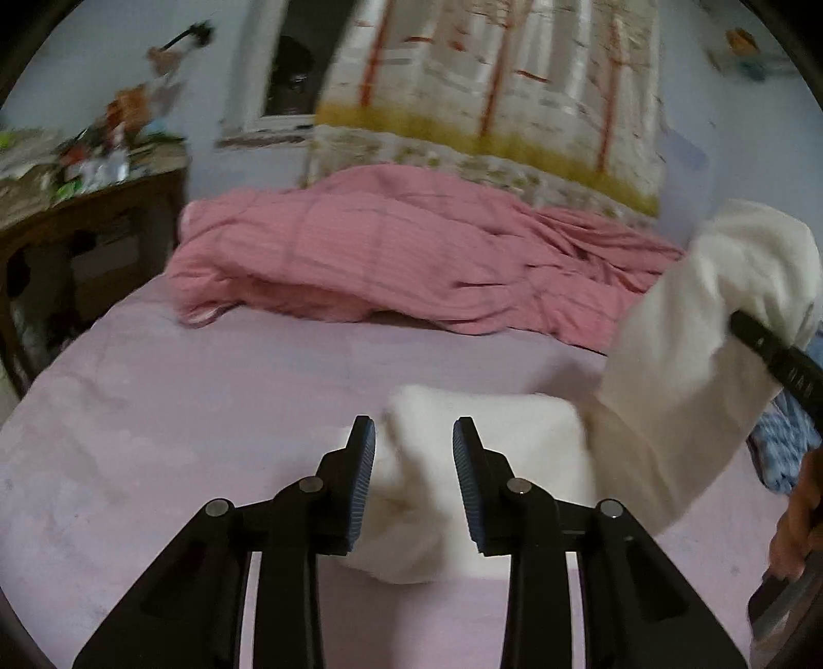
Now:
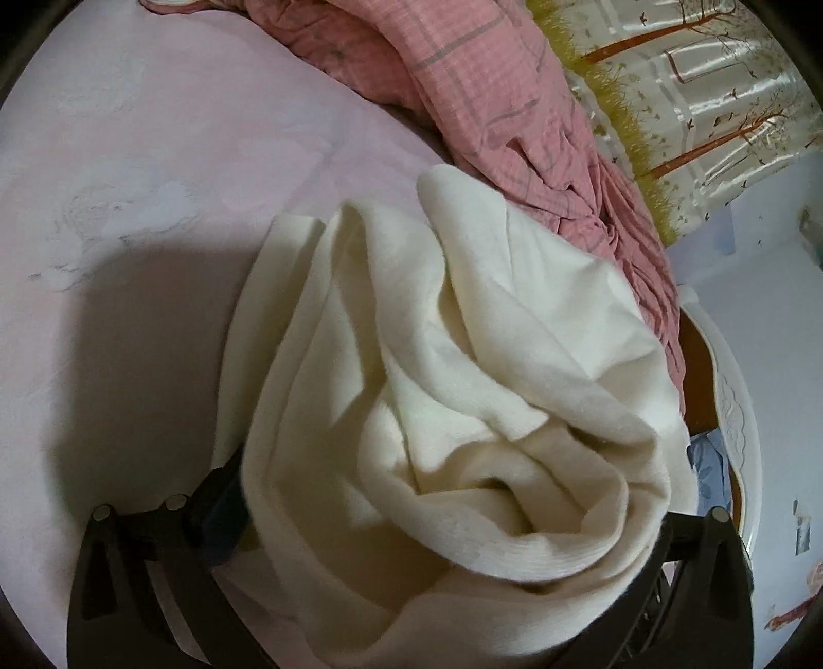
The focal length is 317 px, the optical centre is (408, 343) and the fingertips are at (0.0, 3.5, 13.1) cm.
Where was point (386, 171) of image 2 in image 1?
[386, 369]
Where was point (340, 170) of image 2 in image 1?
[357, 390]
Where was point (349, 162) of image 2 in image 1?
[361, 381]
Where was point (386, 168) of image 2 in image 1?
[385, 367]
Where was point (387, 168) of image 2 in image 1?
[386, 366]
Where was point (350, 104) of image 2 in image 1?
[345, 341]
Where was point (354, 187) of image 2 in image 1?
[370, 395]
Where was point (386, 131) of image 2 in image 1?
[376, 342]
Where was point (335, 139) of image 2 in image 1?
[347, 373]
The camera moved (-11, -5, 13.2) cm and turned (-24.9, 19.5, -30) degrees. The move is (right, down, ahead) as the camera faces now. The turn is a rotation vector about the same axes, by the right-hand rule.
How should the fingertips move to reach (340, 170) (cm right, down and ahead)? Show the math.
Same point in image 1: (357, 390)
Lens distortion: large, but it mostly cancels out here
With the camera's turn undone = (357, 390) rotated by (24.9, -19.5, 30) degrees = (251, 180)
Shift in x = 251 − 340 = -89 px
Pixels from centre = 251 − 408 = -157 px
Depth = (focal length × move right − pixels from centre × move ahead) ÷ shift = (317 × (-11) − (-157) × 13.2) ÷ (-89) = (-3487 − (-2072.4)) ÷ (-89) = -1414.6 ÷ (-89) = 15.9 cm
Right of the camera ≈ -4.0 cm
Down from the camera ≈ -9.9 cm
Offset = (right, down, depth) − fingertips = (-4.0, -9.9, 15.9) − (0.0, 3.5, 13.1) = (-4.0, -13.4, 2.8) cm
Between the fingers? no
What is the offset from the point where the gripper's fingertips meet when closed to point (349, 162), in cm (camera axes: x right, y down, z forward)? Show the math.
Same point in image 1: (361, 381)
Lens distortion: large, but it mostly cancels out here
With the camera's turn undone = (361, 381) rotated by (24.9, -19.5, 30) degrees = (261, 173)
Shift in x = 261 − 349 = -88 px
Pixels from centre = 261 − 408 = -147 px
Depth = (focal length × move right − pixels from centre × move ahead) ÷ shift = (317 × (-11) − (-147) × 13.2) ÷ (-88) = (-3487 − (-1940.4)) ÷ (-88) = -1546.6 ÷ (-88) = 17.6 cm
Right of the camera ≈ -3.8 cm
Down from the camera ≈ -11.6 cm
Offset = (right, down, depth) − fingertips = (-3.8, -11.6, 17.6) − (0.0, 3.5, 13.1) = (-3.8, -15.1, 4.5) cm
Between the fingers? no
